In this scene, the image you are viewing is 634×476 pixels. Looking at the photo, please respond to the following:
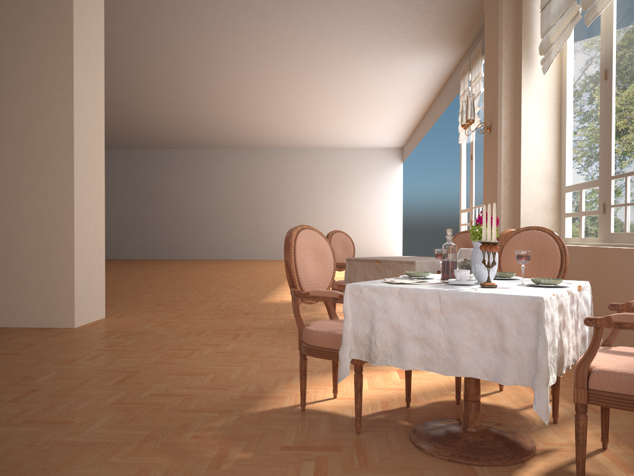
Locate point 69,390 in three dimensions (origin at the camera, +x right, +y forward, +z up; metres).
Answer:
(-1.39, 3.09, -0.82)

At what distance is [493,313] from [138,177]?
64.4 ft

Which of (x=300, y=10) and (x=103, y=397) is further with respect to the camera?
(x=300, y=10)

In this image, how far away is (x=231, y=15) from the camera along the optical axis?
7.80 metres

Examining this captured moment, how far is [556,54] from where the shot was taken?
452 centimetres

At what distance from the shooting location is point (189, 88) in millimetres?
11738

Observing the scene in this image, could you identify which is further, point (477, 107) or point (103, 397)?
point (477, 107)

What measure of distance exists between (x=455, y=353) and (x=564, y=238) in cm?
339

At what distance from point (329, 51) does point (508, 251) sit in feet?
23.3

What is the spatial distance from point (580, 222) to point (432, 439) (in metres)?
2.98

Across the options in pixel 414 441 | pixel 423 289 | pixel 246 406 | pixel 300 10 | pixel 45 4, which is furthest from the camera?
pixel 300 10

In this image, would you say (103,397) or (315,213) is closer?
(103,397)

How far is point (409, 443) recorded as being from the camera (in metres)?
2.31

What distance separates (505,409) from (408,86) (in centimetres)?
971

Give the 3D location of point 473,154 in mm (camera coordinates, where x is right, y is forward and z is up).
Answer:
(2382, 8332, 1365)

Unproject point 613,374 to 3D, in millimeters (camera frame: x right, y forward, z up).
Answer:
(976, 1809, -428)

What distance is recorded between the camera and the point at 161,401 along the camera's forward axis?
2.89 meters

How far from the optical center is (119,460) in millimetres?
2134

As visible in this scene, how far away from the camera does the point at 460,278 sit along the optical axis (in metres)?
2.19

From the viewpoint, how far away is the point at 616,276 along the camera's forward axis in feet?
11.9

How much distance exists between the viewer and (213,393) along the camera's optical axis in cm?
303

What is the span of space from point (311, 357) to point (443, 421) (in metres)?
1.54

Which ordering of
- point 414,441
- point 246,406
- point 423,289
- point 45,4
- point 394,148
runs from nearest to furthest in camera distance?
point 423,289
point 414,441
point 246,406
point 45,4
point 394,148
